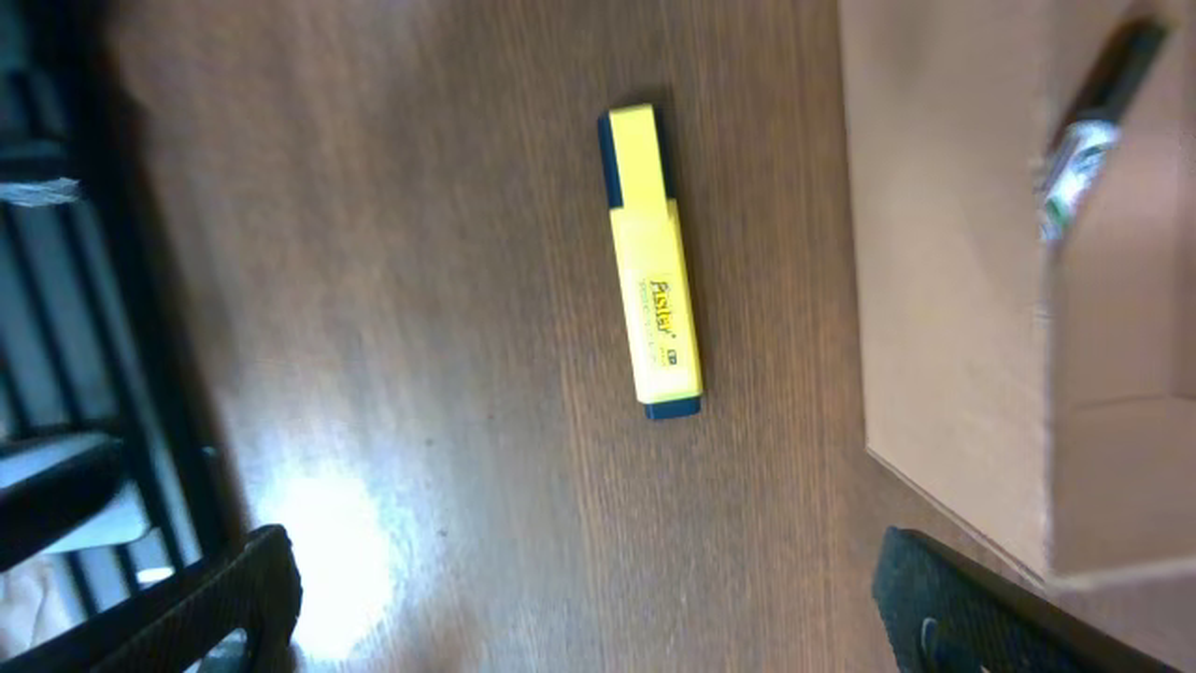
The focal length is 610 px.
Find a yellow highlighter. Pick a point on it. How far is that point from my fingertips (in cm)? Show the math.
Where the fingertips would meet: at (591, 557), depth ~ 9.5 cm
Yellow highlighter: at (641, 197), depth ~ 21.8 cm
Forward = object depth - fingertip depth = 21.8 - 9.5 = 12.3 cm
Right of the fingertips ~ 1.8 cm
Down from the fingertips ~ -8.4 cm
Total distance = sqrt(forward**2 + right**2 + down**2) = sqrt(12.3**2 + 1.8**2 + (-8.4)**2) = 15.0 cm
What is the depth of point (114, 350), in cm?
22.2
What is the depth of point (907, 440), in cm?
21.8
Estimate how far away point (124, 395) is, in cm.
22.4
